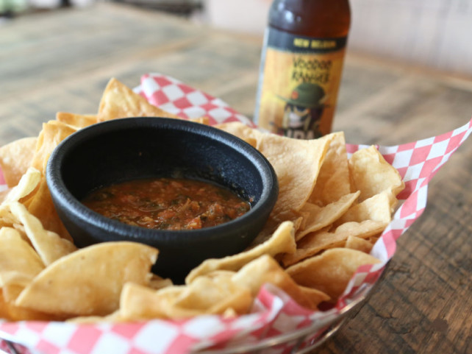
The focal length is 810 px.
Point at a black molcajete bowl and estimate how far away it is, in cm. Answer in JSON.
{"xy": [161, 159], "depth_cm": 51.1}
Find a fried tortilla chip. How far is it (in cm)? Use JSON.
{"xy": [90, 279], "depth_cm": 39.6}
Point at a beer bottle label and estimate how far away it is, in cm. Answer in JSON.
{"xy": [298, 84], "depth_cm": 58.6}
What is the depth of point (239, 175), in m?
0.493
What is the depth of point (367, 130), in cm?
69.1
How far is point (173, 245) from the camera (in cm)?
41.2
